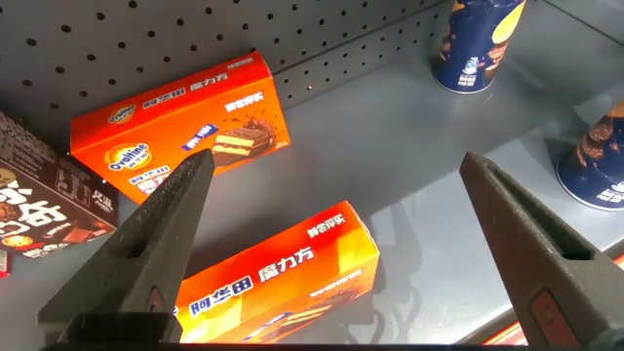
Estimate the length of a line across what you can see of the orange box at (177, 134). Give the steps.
Real span ≈ 17.0 cm
Opposite edges: (90, 167), (277, 97)
Span in the image = √((277 − 90)² + (167 − 97)²) = 200 px
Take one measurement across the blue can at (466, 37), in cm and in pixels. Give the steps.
Real span ≈ 6.0 cm
Opposite edges: (445, 31), (504, 50)
Span in the image = √((504 − 445)² + (50 − 31)²) = 62 px
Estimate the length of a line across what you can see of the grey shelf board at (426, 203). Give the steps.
Real span ≈ 28.6 cm
Opposite edges: (362, 77), (487, 322)
Span in the image = √((487 − 362)² + (322 − 77)²) = 275 px
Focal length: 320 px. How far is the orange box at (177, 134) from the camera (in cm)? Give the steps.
Distance = focal length × real span / span in the image = 320 × 17.0 / 200 = 27.2 cm
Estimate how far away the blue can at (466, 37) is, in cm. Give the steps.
Distance = focal length × real span / span in the image = 320 × 6.0 / 62 = 31.0 cm
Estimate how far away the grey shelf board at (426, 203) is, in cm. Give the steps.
Distance = focal length × real span / span in the image = 320 × 28.6 / 275 = 33.3 cm
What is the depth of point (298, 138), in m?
0.357
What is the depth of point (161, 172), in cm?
30.7
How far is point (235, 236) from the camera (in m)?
0.305
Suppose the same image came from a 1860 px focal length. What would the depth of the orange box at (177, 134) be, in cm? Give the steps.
Distance = focal length × real span / span in the image = 1860 × 17.0 / 200 = 158.1 cm
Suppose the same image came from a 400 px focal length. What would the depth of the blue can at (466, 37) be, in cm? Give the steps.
Distance = focal length × real span / span in the image = 400 × 6.0 / 62 = 38.7 cm
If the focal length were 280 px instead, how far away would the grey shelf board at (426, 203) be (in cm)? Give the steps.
Distance = focal length × real span / span in the image = 280 × 28.6 / 275 = 29.1 cm
